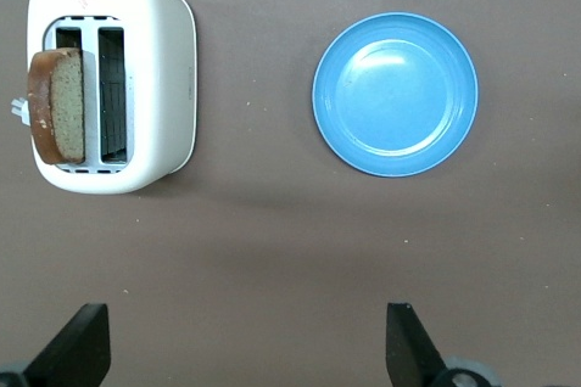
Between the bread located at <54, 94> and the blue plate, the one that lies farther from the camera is the blue plate.
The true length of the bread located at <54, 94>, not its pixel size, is 97mm.
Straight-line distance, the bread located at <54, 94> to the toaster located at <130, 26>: 95mm.
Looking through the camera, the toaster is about 439mm away.
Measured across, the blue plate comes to 196mm.
